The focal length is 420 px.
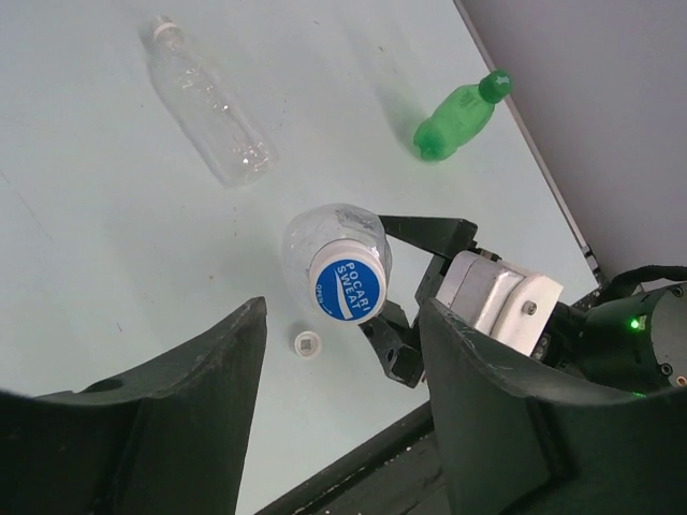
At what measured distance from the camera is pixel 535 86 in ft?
2.270

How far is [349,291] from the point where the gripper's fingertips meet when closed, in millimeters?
15

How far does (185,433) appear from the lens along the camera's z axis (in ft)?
0.252

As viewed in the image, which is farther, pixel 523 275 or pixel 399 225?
pixel 399 225

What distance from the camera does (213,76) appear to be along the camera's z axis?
0.518m

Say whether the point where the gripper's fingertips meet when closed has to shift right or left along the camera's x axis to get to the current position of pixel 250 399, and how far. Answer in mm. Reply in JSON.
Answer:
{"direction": "left", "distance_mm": 28}

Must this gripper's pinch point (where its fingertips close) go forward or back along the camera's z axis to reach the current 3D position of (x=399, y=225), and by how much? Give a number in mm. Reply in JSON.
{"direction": "forward", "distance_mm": 119}

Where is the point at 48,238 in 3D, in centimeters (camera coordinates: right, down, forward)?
(-30.7, -2.3, 42.6)

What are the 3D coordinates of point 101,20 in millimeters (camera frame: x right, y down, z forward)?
(-289, -282, 488)

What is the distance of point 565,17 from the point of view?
0.611m

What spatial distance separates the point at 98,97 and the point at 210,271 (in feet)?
0.774

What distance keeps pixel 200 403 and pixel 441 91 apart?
0.640 metres

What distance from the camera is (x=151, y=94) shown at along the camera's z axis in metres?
0.490

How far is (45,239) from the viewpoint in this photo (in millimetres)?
425

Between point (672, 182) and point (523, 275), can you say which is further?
point (672, 182)

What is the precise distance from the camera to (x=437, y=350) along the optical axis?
122mm

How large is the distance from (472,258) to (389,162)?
0.427 metres

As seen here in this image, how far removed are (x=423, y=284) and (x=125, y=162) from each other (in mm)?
367

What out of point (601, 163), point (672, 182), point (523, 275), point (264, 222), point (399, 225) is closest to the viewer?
point (523, 275)

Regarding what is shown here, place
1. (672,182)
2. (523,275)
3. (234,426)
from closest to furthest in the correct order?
(234,426) → (523,275) → (672,182)

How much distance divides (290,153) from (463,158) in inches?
10.20

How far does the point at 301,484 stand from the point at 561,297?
45.1 cm

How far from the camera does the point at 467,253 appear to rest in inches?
6.86

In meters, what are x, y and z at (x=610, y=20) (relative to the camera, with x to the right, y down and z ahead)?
(0.358, -0.326, 0.565)

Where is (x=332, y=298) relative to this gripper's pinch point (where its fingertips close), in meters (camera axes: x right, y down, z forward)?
(-0.004, -0.003, 0.014)

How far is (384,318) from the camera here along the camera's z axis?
0.851 feet

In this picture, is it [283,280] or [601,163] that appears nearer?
[283,280]
